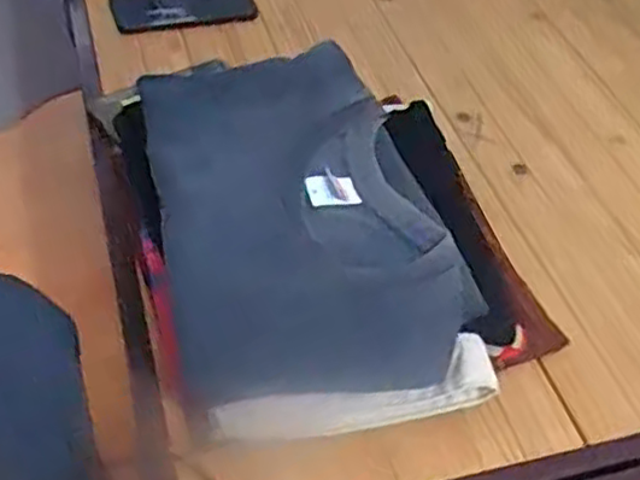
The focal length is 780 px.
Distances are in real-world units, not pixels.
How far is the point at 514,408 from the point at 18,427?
362mm

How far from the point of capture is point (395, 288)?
0.546m

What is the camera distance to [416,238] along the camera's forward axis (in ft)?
1.853

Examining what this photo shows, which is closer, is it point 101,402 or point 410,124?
point 410,124

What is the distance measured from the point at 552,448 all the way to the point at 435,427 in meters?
0.089

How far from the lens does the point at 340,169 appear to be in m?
0.633

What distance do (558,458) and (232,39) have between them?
0.586m

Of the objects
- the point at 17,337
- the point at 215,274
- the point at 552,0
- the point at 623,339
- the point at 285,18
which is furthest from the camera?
the point at 552,0

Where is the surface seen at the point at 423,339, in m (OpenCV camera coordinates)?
(0.071, 0.069, 0.539)

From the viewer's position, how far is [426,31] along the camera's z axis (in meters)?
0.941

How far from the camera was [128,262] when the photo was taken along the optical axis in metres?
0.608

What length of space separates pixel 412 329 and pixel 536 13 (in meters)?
0.614

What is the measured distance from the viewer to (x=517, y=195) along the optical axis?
0.772 metres

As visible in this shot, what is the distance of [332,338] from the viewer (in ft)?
1.808

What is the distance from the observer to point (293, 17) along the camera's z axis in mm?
920

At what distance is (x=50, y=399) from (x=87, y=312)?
55.8 centimetres

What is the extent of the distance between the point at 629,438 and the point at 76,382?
40.8cm

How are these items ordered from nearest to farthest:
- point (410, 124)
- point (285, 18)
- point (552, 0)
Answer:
point (410, 124) < point (285, 18) < point (552, 0)

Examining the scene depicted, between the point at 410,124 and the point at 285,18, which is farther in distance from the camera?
the point at 285,18

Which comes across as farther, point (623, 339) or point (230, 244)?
point (623, 339)

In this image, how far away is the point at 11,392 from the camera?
53.2cm

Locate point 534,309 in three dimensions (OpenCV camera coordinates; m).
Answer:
(0.176, 0.057, 0.643)

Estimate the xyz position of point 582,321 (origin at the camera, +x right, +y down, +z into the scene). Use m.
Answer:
(0.220, 0.068, 0.658)
